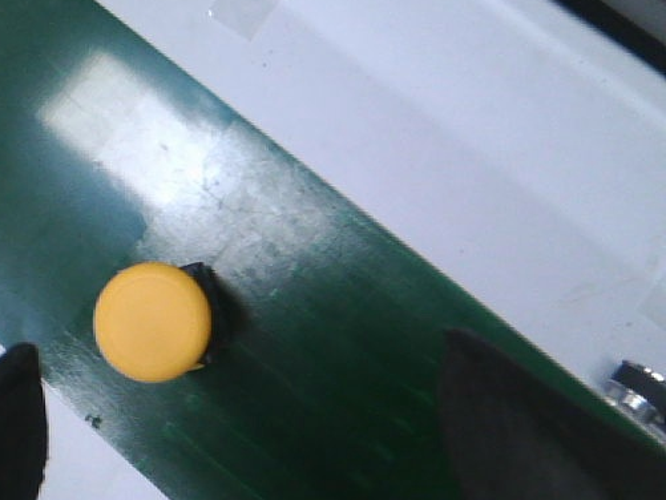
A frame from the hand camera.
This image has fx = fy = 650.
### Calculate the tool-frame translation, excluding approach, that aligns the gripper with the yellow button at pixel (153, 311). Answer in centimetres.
To line the gripper up with the yellow button at pixel (153, 311) in its own frame, it should move 3 centimetres to the left and 2 centimetres down.

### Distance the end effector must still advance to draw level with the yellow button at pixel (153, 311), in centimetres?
Roughly 6 centimetres ahead of the tips.

